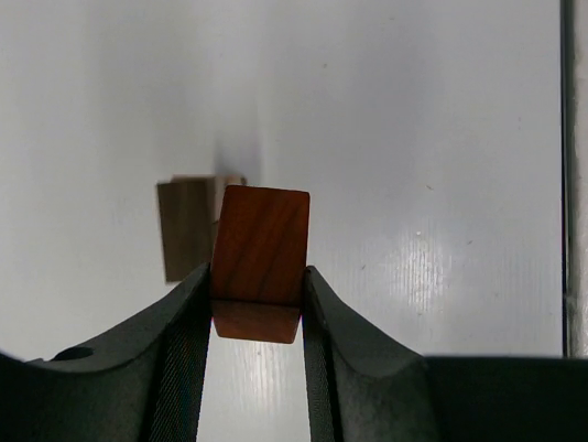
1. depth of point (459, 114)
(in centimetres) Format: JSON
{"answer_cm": 37.0}
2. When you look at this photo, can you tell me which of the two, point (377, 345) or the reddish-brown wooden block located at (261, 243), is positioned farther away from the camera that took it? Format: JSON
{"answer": "reddish-brown wooden block located at (261, 243)"}
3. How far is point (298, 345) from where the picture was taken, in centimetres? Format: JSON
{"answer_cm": 38.6}
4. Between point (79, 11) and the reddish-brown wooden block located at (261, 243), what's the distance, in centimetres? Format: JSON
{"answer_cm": 35.4}
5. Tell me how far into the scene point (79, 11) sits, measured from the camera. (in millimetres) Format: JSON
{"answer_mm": 374}
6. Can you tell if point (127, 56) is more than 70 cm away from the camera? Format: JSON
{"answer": false}
